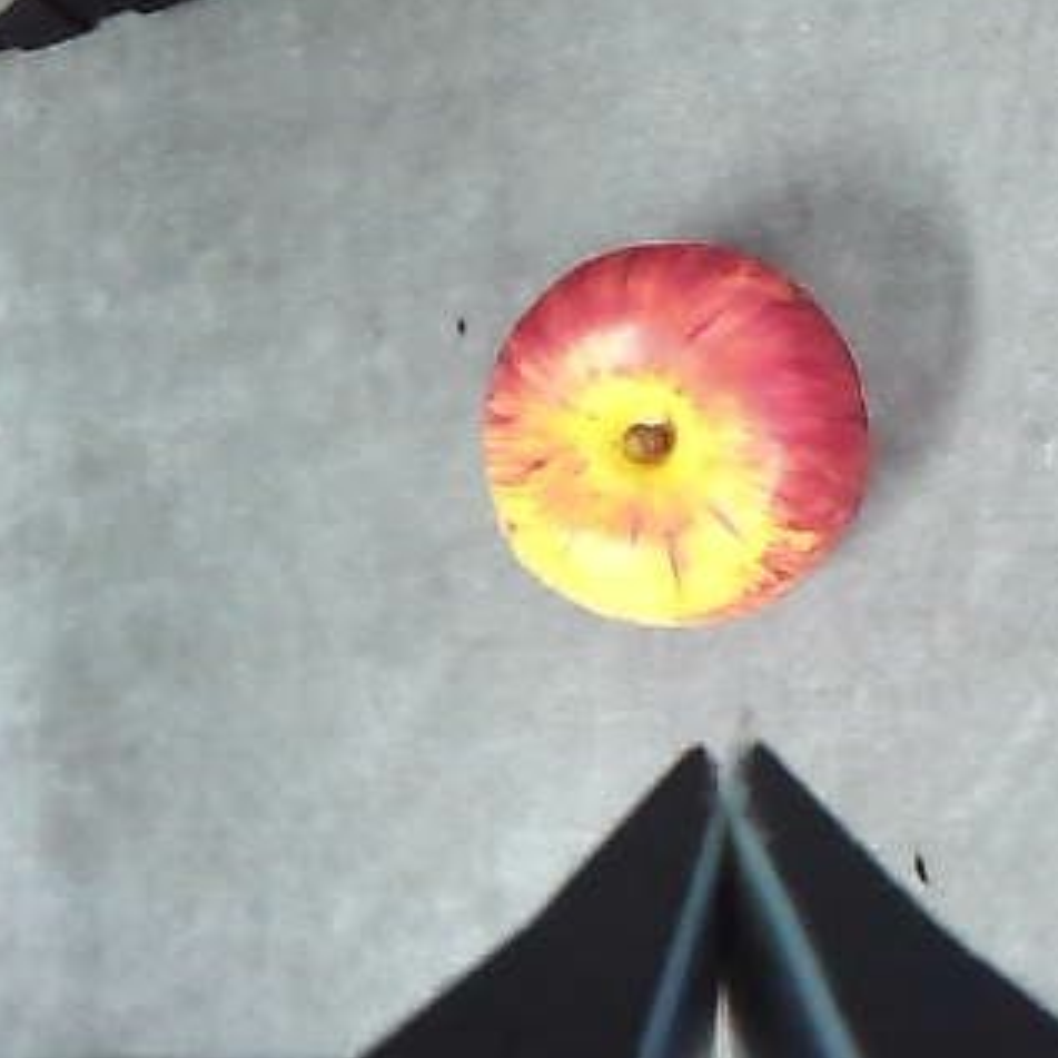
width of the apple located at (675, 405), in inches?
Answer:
2.8
